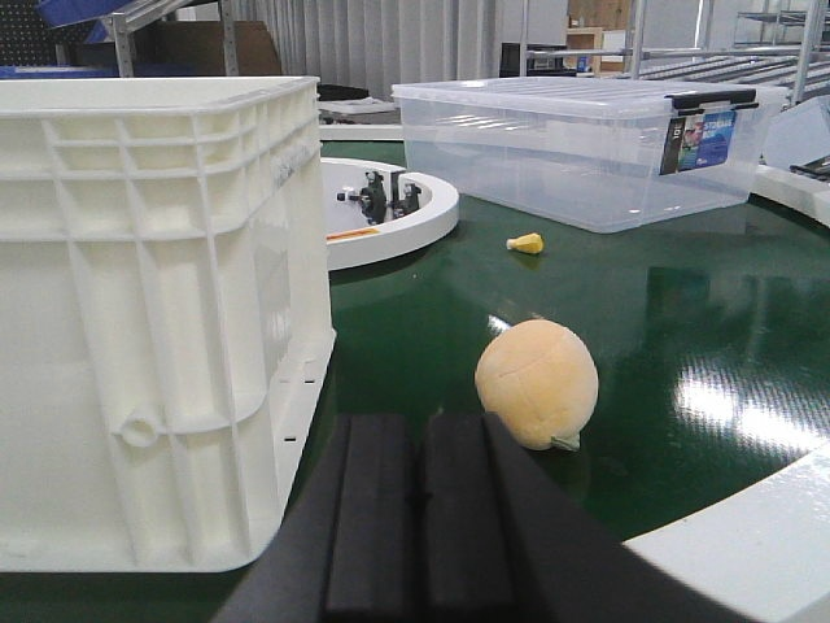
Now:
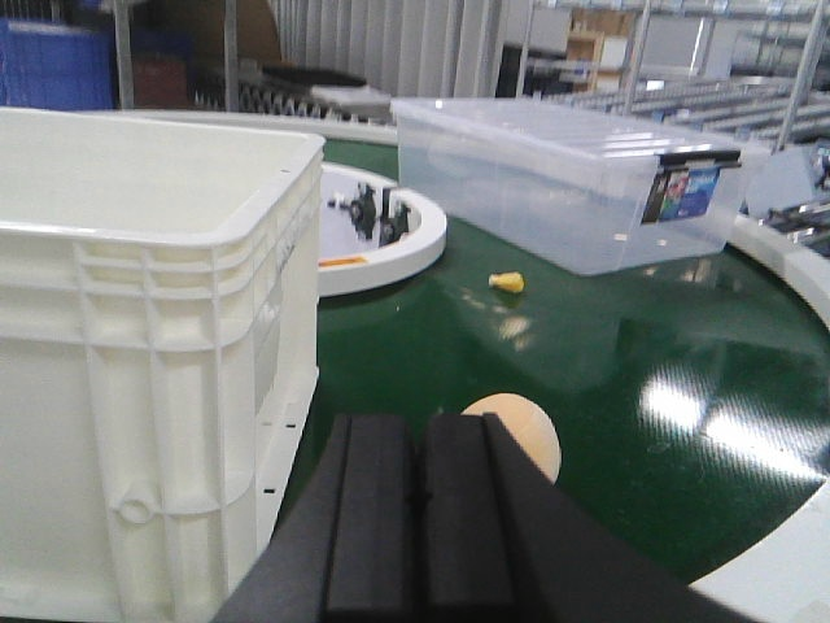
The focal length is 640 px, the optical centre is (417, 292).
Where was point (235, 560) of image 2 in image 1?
[253, 490]
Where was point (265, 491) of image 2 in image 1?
[285, 439]
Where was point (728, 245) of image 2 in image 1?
[752, 196]
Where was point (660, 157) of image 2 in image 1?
[673, 99]
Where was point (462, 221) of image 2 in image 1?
[474, 197]
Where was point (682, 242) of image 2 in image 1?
[704, 194]
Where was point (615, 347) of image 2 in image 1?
[645, 290]
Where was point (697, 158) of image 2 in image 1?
[711, 101]
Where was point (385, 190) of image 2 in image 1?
[394, 174]
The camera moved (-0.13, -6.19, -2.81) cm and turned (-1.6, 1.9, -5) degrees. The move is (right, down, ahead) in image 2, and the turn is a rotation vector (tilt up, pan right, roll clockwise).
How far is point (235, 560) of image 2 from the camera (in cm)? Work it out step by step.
Match in image 1: (253, 490)
Lens distortion: small
With the camera's turn undone = (253, 490) rotated by (1.6, -1.9, 5) degrees = (216, 456)
Disparity in y = 456 - 560 = -104 px
Pixels from centre = 456 - 292 = 164 px
Depth = (focal length × move down - pixels from centre × move ahead) / disparity = (640 × (-6.19) - 164 × (-2.81)) / (-104) = (-3961.6 - (-460.84)) / (-104) = -3500.76 / (-104) = 33.7 cm
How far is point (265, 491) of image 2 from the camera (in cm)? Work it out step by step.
Match in image 1: (285, 439)
Lens distortion: small
With the camera's turn undone = (285, 439) rotated by (1.6, -1.9, 5) degrees = (252, 408)
Disparity in y = 408 - 491 = -83 px
Pixels from centre = 408 - 292 = 116 px
Depth = (focal length × move down - pixels from centre × move ahead) / disparity = (640 × (-6.19) - 116 × (-2.81)) / (-83) = (-3961.6 - (-325.96)) / (-83) = -3635.64 / (-83) = 43.8 cm
